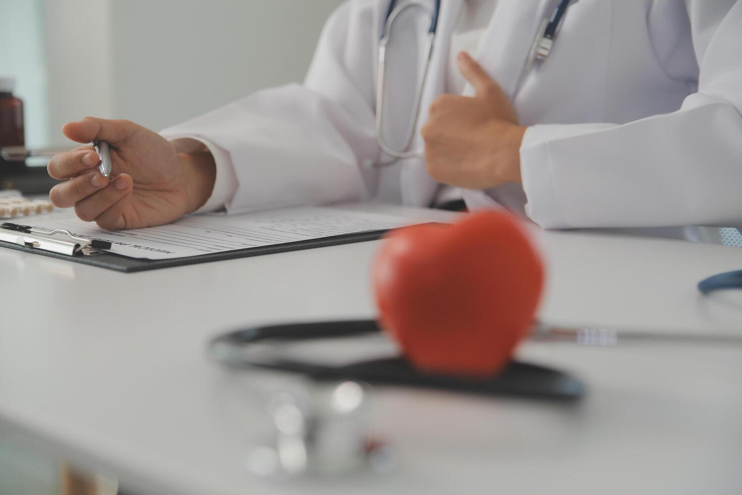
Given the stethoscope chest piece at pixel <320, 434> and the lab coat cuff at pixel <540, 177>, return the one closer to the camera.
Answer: The stethoscope chest piece
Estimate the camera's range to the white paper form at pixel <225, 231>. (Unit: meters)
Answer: 0.793 m
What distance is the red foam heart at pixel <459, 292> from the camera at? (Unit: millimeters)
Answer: 446 mm
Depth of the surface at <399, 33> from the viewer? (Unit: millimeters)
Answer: 1099 mm
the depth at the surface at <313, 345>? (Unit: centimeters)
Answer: 50.3 cm
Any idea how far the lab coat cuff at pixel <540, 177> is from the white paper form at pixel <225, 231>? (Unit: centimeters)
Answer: 24.3 cm
